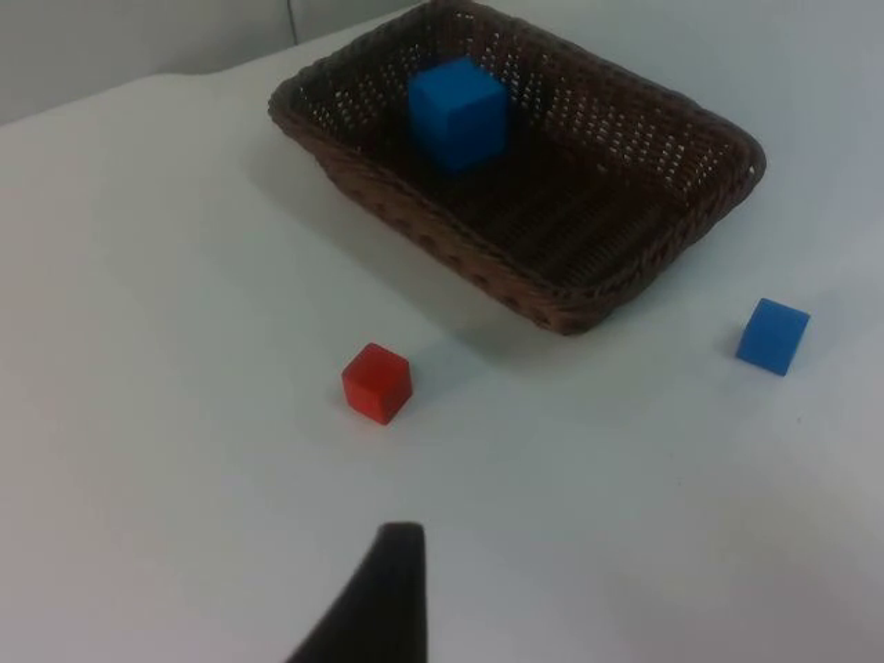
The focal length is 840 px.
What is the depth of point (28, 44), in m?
0.638
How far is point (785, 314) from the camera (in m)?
0.491
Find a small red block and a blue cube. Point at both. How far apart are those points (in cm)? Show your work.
Small red block: pixel (376, 376), depth ≈ 46.6 cm
Blue cube: pixel (775, 330), depth ≈ 48.5 cm
Offset in the image plane ≈ 22.7 cm
Depth offset = 48.5 − 46.6 = 1.9 cm
Straight-line distance = √(offset in the image plane² + depth offset²) = √(22.7² + 1.9²) = 22.8 cm
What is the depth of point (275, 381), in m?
0.501
